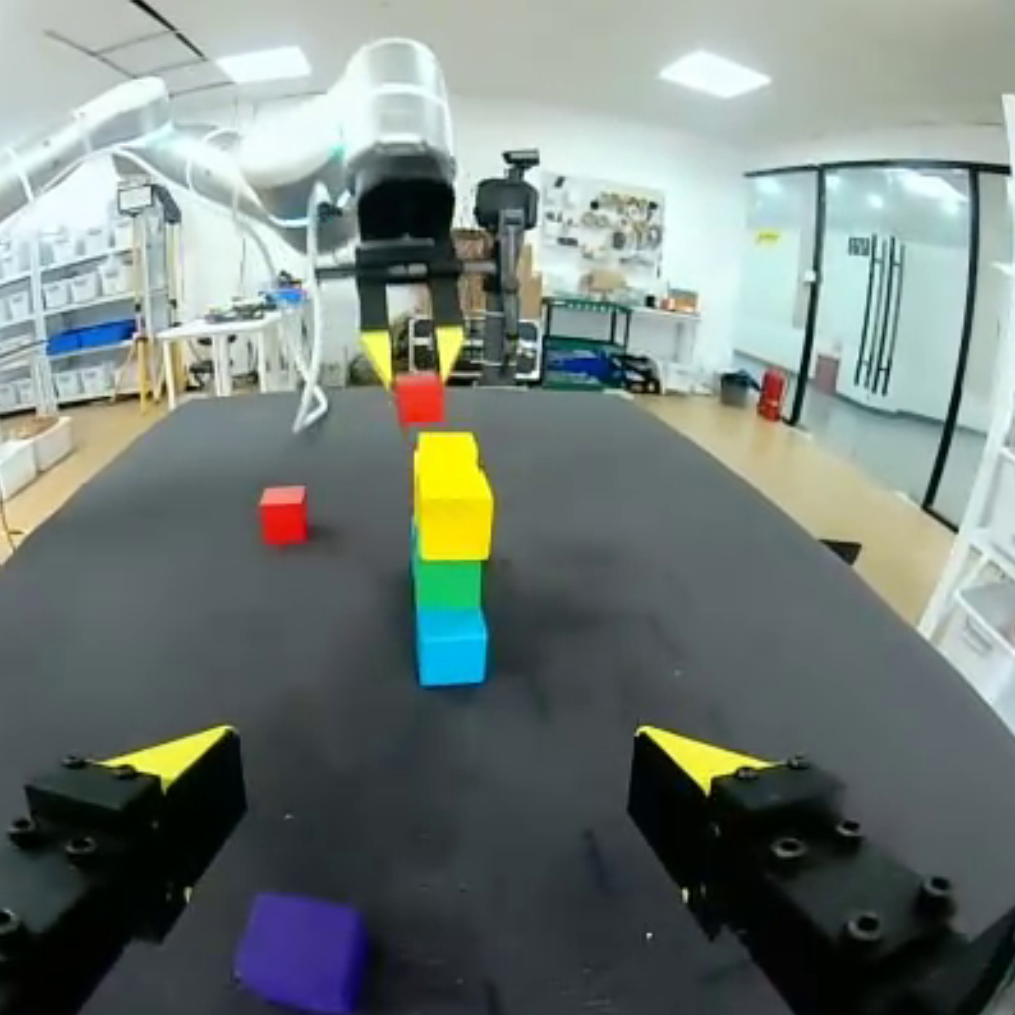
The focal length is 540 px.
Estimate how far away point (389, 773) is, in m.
0.202
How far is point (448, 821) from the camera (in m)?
0.183
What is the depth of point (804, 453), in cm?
326.0
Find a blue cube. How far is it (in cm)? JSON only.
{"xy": [453, 643], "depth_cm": 23.7}
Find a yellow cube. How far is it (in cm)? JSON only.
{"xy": [453, 489], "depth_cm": 22.6}
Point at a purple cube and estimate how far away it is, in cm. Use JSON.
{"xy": [300, 954], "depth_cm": 10.8}
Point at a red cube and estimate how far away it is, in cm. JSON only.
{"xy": [282, 507], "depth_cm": 35.2}
